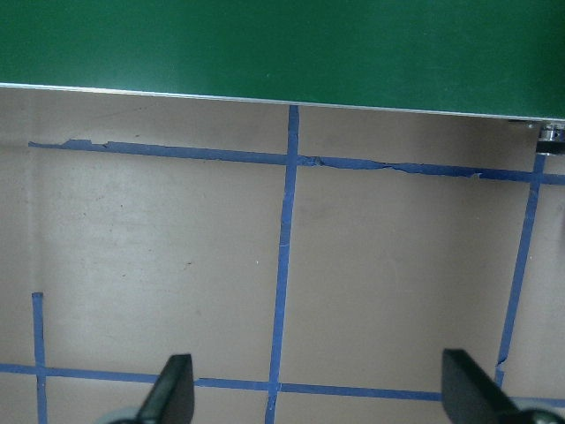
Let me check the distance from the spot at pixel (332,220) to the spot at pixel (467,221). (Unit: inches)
Close to 5.2in.
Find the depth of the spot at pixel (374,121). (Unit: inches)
I'd say 15.2in.
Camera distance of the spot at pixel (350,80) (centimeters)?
I'd say 30.9cm.
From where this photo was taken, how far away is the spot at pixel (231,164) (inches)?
15.5in or so.
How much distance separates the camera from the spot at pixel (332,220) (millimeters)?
Its depth is about 405mm.
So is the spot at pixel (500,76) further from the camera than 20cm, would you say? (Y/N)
Y
